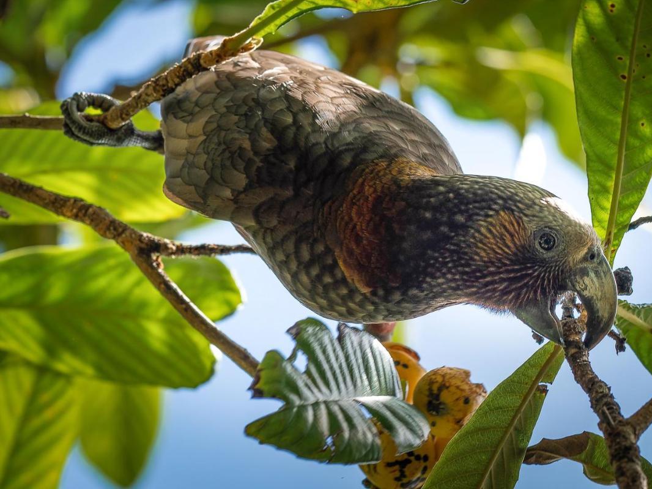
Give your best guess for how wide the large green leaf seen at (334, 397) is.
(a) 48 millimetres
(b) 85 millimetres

(b)

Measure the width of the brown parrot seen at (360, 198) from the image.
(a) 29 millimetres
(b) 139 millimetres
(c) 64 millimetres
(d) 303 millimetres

(b)

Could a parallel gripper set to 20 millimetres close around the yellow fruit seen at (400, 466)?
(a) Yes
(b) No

(b)

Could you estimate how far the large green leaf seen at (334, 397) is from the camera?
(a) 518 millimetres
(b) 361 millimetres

(a)

